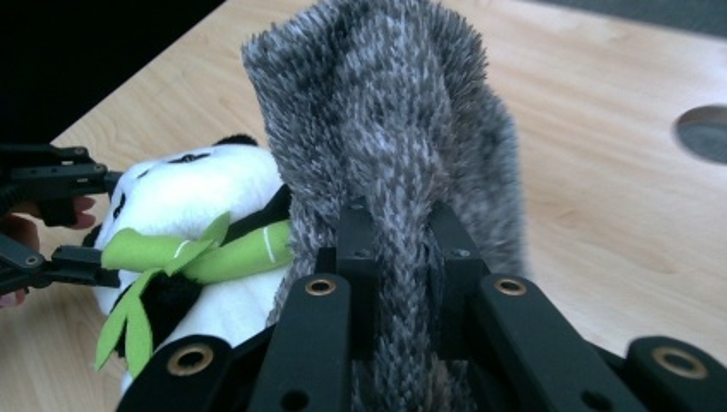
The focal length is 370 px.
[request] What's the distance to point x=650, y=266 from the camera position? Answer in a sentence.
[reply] I'd estimate 21.0 centimeters.
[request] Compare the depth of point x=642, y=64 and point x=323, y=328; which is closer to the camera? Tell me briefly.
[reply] Going with point x=323, y=328.
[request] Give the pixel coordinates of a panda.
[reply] x=201, y=193
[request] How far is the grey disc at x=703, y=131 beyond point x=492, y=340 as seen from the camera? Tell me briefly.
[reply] About 18.3 centimeters.
